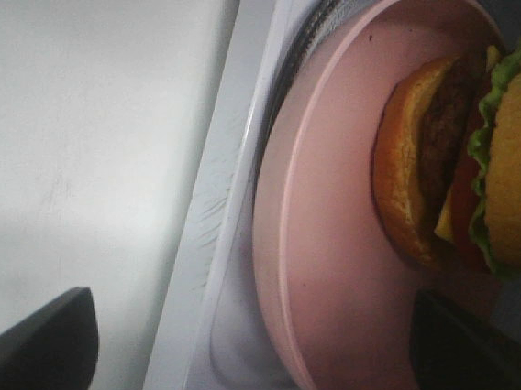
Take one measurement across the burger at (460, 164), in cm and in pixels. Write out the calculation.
Real size ~ 9.4 cm
Opposite edges: (460, 54), (460, 259)
Size in pixels = 259 - 54 = 205 px
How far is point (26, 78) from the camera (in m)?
0.17
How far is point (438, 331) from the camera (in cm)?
10.6
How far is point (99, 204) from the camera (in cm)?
20.0
